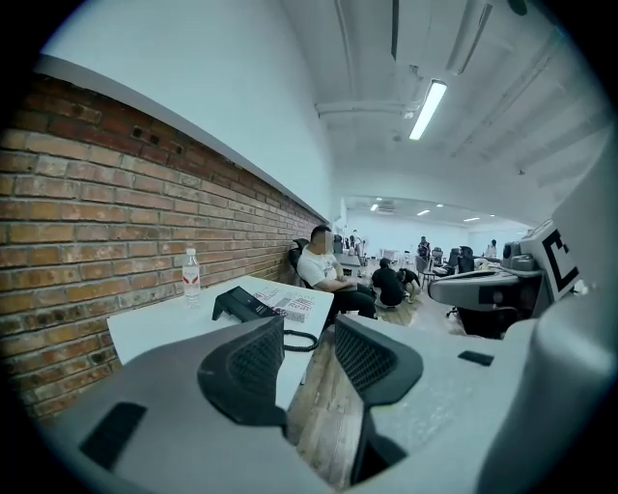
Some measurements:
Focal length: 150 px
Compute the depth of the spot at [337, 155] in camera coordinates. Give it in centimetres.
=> That's 315.1 cm.
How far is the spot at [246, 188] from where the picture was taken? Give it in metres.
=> Somewhere near 0.878 m.
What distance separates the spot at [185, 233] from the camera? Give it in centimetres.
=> The depth is 53.0 cm.
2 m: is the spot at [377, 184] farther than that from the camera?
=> yes
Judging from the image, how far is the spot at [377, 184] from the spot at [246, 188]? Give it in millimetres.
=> About 3032 mm.
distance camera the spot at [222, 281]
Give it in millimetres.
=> 758 mm, roughly.
